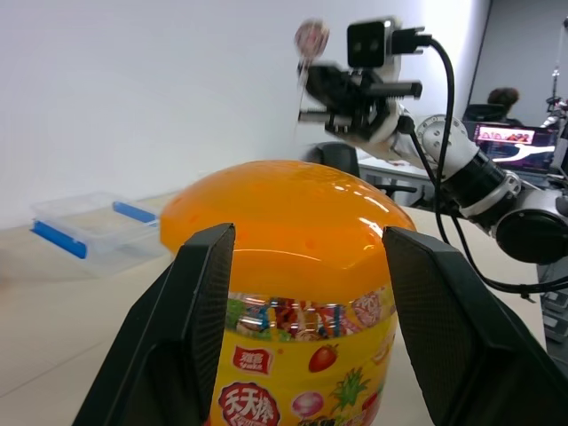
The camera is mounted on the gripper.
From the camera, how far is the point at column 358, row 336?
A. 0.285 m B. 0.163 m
B.
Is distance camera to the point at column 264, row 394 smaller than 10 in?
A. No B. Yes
B.
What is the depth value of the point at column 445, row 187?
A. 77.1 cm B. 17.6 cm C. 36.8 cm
C.
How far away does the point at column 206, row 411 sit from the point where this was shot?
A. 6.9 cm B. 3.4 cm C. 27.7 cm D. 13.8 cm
A.
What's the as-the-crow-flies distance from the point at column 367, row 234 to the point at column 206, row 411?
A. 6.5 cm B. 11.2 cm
B.
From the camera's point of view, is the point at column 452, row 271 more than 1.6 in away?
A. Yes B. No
A.
